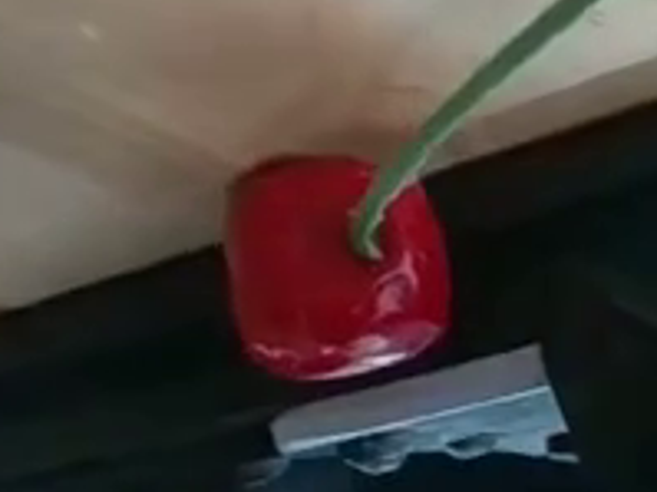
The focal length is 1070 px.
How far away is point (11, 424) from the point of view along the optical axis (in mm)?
134

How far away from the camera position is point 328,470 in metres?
0.144

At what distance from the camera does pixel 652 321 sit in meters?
0.098

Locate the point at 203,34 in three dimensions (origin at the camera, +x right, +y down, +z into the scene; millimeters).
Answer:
(-9, -15, 77)

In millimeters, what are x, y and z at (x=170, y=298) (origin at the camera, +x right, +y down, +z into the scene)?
(-19, 6, 130)

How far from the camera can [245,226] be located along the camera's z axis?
0.107m

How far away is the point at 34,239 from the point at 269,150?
29mm

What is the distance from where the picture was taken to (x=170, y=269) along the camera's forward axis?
0.432ft

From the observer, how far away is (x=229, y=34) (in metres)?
0.078

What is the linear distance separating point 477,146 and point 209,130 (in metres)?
0.034

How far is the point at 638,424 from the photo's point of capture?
100mm

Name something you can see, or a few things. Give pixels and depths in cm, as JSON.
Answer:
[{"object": "red cherry", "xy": [335, 265], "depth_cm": 10.4}]

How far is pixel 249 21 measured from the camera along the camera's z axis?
0.254 feet

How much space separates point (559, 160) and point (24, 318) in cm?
6.9
